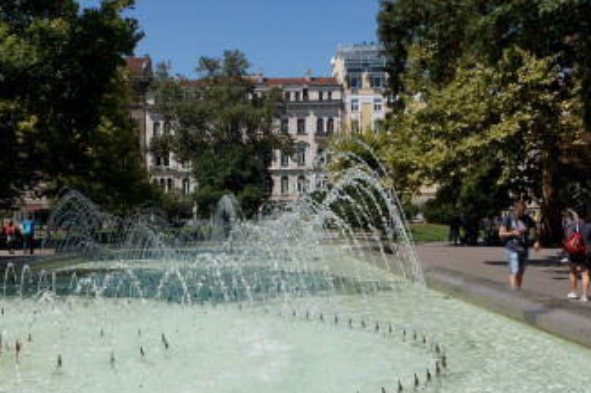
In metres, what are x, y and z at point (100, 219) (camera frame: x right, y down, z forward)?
(-11.48, 1.30, 38.70)

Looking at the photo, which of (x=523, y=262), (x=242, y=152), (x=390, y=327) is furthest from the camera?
(x=242, y=152)

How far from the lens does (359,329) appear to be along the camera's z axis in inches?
466

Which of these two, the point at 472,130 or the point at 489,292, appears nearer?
the point at 489,292

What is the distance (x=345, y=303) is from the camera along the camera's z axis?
1501 centimetres

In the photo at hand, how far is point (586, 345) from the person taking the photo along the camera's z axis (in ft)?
32.7

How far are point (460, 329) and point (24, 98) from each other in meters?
14.3

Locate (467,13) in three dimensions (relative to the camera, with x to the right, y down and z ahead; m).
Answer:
(4.40, -4.73, 19.01)

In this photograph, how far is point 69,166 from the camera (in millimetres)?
27609

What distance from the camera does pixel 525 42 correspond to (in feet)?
51.1

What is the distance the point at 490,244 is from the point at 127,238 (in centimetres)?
2108

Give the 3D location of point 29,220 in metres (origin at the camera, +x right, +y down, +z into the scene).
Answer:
(-11.65, 1.03, 28.52)

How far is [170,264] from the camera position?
2601 centimetres

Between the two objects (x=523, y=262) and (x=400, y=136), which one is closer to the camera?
(x=523, y=262)

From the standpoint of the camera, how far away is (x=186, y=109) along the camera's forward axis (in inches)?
2462

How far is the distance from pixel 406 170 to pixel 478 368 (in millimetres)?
20785

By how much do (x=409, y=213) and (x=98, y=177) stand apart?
5023 centimetres

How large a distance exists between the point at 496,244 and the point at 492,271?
63.4 feet

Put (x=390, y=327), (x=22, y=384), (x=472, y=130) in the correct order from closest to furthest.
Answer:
(x=22, y=384) < (x=390, y=327) < (x=472, y=130)

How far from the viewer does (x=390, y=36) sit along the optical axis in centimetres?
3736

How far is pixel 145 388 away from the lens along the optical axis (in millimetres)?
7782

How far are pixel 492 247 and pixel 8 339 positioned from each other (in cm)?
2888

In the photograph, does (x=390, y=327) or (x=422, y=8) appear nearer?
(x=390, y=327)
